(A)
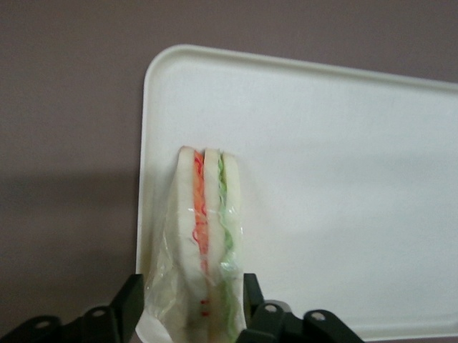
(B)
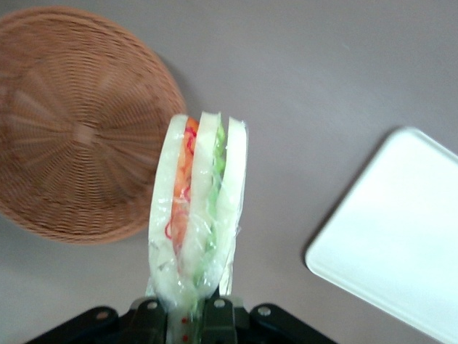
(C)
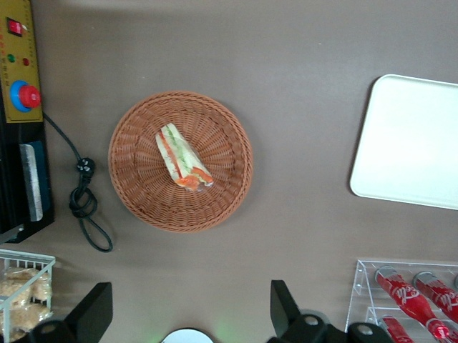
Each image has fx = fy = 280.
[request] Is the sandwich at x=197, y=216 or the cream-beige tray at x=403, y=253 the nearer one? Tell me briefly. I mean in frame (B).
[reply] Pretty sure it's the sandwich.
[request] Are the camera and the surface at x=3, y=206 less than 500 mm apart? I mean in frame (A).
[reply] yes
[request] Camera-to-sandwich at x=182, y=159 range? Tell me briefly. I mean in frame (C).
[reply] Close to 504 mm.
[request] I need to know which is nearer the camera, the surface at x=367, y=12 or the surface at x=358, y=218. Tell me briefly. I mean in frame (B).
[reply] That's the surface at x=367, y=12.
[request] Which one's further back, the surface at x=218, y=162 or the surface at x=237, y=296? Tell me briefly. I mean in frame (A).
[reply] The surface at x=218, y=162 is deeper.
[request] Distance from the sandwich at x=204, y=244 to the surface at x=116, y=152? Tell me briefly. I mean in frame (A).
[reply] That's roughly 115 mm.
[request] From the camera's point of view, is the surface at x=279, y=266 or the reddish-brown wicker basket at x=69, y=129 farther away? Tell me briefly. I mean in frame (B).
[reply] My answer is the surface at x=279, y=266.
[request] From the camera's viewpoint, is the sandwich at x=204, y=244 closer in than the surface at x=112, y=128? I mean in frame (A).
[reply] yes
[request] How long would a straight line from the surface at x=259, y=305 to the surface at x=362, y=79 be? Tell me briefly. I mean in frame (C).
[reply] That's roughly 572 mm.
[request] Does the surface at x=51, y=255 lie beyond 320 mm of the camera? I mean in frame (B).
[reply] yes
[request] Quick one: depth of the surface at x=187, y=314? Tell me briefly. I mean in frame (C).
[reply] About 692 mm.
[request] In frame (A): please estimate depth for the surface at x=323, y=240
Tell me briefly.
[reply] Maybe 276 mm.
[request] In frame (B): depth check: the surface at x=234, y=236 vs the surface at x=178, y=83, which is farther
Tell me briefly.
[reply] Probably the surface at x=178, y=83.
